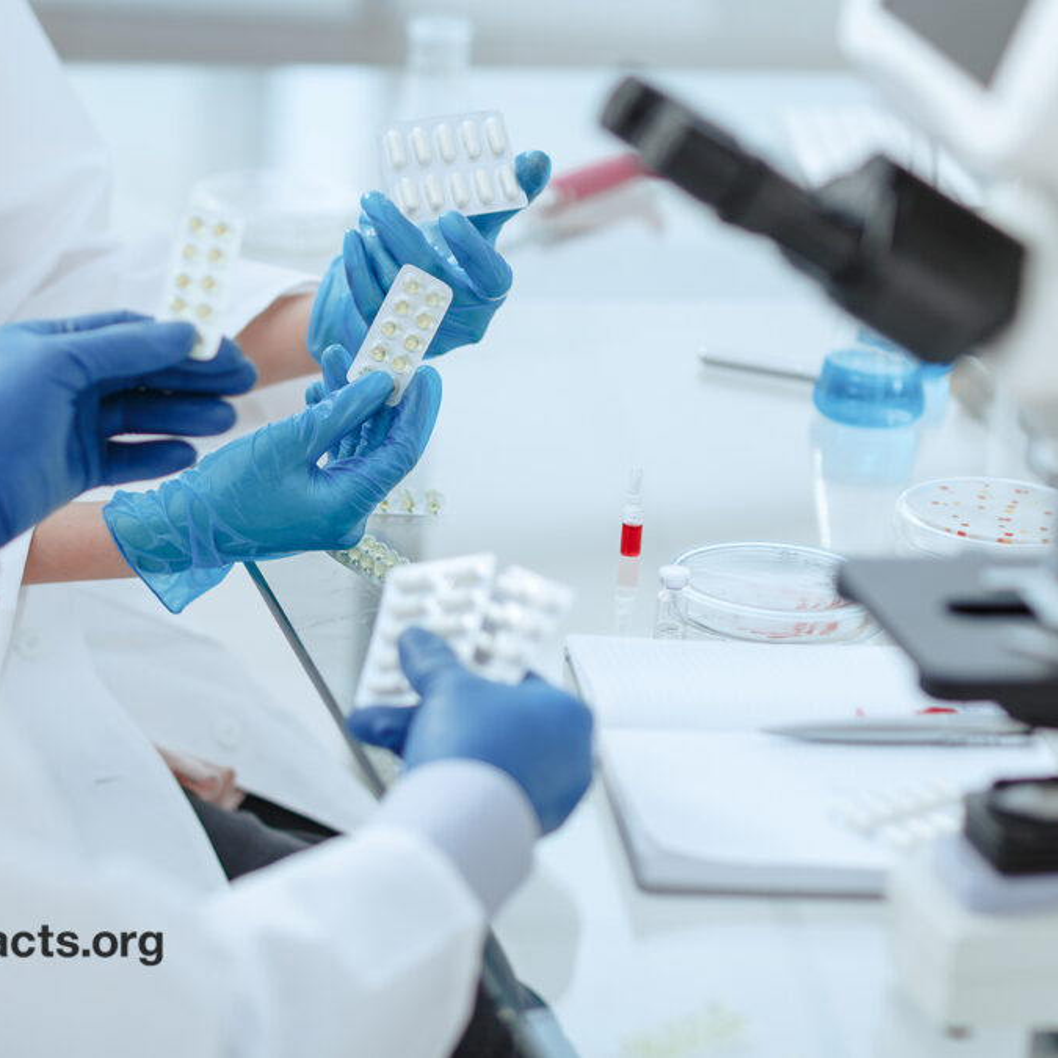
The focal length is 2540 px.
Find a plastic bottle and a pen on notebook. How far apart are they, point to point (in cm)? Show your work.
Plastic bottle: at (864, 441), depth ~ 140.0 cm
Pen on notebook: at (911, 731), depth ~ 104.1 cm
Difference in the image plane ~ 13.6 cm
Depth difference = 140.0 - 104.1 = 35.9 cm
Distance = sqrt(difference in the image plane**2 + depth difference**2) = sqrt(13.6**2 + 35.9**2) = 38.4 cm
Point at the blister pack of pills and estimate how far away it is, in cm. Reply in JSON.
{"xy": [463, 619], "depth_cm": 100.9}
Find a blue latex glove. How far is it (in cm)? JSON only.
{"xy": [71, 411], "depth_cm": 114.6}
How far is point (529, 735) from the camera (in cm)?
95.5
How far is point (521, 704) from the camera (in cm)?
96.2
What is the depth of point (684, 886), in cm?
96.7
